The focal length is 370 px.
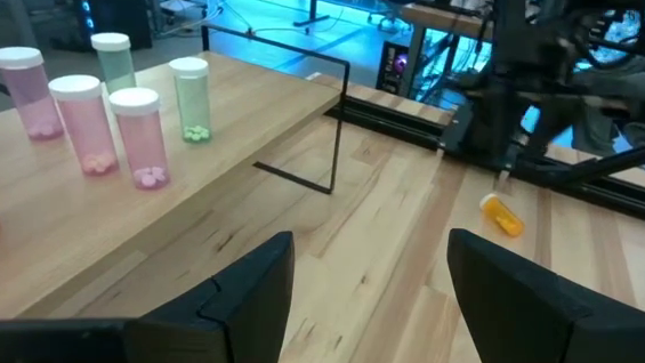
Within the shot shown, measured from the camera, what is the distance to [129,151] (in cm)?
23.6

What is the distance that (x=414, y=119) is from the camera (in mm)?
678

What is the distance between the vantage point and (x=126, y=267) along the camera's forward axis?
0.375 metres

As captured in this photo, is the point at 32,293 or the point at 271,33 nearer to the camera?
the point at 32,293

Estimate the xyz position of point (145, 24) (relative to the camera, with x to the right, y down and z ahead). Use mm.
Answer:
(-1477, -1313, 3137)

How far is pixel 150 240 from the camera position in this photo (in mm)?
228

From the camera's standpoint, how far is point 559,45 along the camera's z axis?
348mm

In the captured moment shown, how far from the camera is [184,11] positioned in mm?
3675

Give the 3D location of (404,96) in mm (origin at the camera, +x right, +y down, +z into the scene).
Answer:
(473, -486, 2101)

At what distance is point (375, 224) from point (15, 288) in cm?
35.4

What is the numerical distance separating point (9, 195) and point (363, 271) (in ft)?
0.994

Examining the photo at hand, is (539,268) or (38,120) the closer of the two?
(539,268)

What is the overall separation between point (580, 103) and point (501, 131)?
0.082m

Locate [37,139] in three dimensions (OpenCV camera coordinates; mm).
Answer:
(-212, -31, 281)

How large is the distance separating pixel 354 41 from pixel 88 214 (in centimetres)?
385.9

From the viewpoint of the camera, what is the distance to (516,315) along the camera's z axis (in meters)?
0.070

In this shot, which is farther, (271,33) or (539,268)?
(271,33)

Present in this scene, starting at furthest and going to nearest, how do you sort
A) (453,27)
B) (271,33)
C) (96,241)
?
(271,33), (453,27), (96,241)

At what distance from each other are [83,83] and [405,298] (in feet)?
1.071

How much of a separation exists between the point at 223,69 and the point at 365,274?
28.8 centimetres

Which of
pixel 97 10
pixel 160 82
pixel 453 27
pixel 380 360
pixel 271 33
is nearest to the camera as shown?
pixel 380 360

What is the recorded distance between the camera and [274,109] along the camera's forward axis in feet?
1.207

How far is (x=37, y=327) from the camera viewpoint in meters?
0.037
